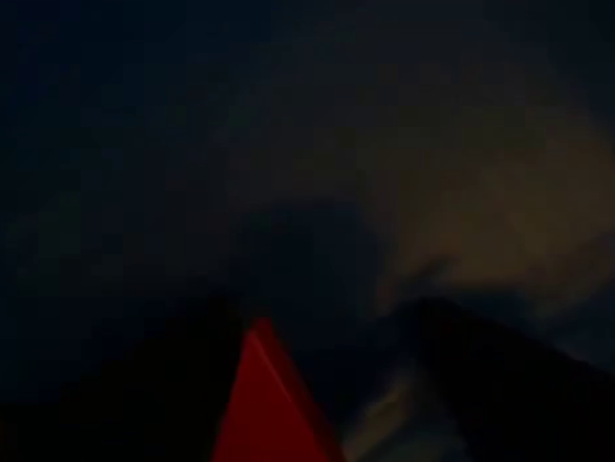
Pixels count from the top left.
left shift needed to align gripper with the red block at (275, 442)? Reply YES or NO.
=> YES
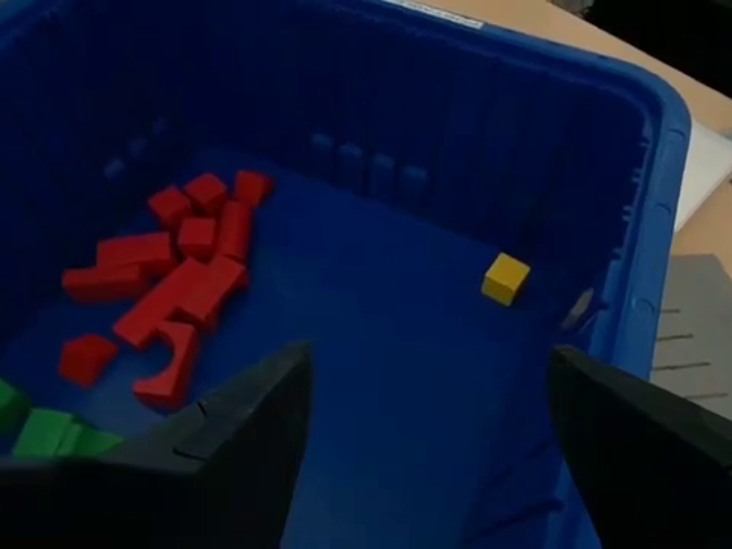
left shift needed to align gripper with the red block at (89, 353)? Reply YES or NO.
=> YES
